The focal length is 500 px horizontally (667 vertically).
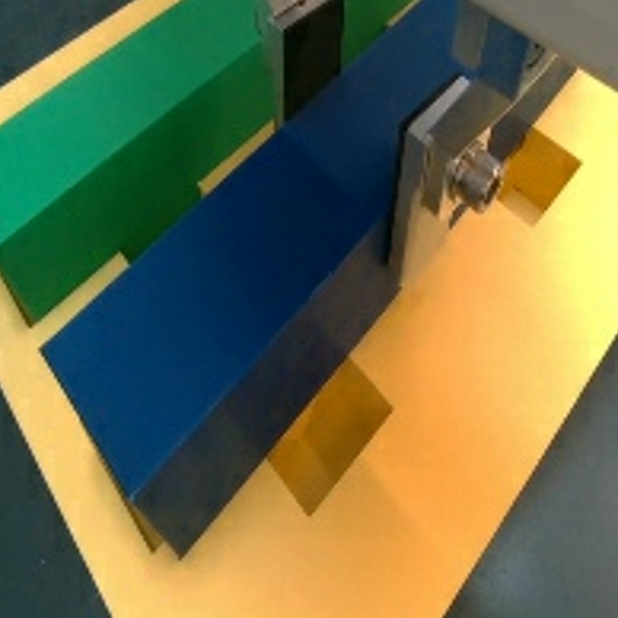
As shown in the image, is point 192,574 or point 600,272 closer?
point 192,574

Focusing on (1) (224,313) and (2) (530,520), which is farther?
(2) (530,520)

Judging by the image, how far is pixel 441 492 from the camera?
130 millimetres

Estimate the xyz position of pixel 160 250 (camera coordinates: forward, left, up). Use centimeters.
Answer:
(11.7, 3.5, 1.0)

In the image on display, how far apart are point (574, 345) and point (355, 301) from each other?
6.9cm

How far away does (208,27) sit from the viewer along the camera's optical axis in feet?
0.59

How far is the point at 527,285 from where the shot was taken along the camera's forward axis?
0.16 m

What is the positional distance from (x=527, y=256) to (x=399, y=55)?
0.06 metres

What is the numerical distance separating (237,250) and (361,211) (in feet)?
0.10

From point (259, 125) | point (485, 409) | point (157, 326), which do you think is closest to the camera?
point (157, 326)

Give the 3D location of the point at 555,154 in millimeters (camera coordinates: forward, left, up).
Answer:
(183, -93, 44)

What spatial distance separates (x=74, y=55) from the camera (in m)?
0.22

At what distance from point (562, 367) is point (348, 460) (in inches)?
2.68

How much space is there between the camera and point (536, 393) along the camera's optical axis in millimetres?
140

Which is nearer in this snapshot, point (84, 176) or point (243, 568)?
point (243, 568)

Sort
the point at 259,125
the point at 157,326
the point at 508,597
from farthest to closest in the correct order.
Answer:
the point at 259,125, the point at 508,597, the point at 157,326

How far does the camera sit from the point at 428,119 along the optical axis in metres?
0.11

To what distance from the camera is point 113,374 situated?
4.10 inches

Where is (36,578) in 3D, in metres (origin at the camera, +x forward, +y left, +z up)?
(0.180, 0.097, -0.072)

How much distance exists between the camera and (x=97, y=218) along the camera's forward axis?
0.16m

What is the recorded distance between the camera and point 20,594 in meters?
0.18

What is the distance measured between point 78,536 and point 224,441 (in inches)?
2.10
